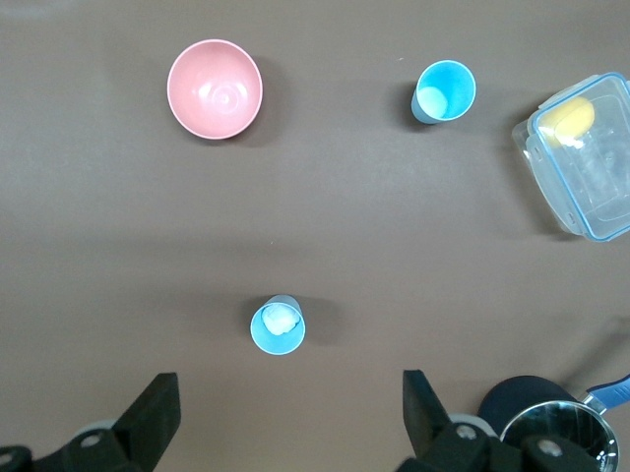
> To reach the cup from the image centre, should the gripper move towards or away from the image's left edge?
away from
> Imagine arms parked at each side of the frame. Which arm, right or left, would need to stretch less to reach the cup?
right
